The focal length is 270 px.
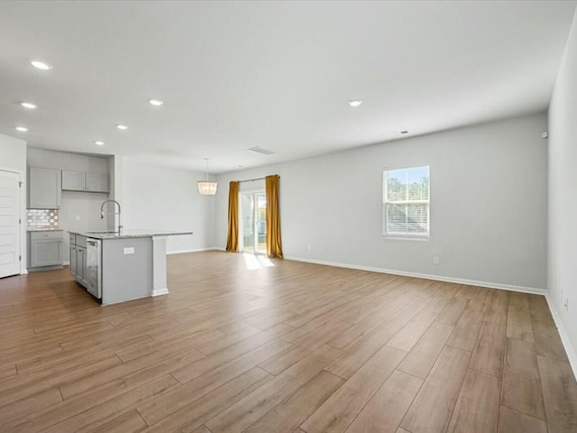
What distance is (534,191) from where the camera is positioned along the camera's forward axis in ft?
13.3

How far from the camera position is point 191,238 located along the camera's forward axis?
9.20m

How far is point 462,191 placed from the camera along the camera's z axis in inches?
184

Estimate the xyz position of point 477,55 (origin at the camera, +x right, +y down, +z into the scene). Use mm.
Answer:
(1797, -1535, 2583)

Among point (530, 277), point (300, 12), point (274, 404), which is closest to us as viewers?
point (274, 404)

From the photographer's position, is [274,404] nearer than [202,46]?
Yes

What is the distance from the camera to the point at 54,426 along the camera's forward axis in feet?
5.07

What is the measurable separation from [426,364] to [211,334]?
1.96 m

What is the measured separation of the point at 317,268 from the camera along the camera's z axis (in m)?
6.21

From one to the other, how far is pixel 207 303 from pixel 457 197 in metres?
4.44

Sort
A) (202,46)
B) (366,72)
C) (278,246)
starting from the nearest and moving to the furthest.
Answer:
(202,46) < (366,72) < (278,246)

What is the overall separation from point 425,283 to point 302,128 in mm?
3418

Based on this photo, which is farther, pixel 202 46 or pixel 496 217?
pixel 496 217

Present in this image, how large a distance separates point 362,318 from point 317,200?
405cm

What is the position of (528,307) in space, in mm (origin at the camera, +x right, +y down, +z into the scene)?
(3050, 1156, 3436)

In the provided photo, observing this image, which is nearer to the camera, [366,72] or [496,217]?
[366,72]

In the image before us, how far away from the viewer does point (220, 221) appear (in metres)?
9.74

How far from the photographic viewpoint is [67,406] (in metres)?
1.71

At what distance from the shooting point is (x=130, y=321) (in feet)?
10.1

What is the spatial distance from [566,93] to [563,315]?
83.5 inches

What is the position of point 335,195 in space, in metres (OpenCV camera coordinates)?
(1.11, -0.51, 6.48)

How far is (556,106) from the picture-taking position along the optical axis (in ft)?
10.2

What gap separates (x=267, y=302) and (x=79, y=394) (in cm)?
221
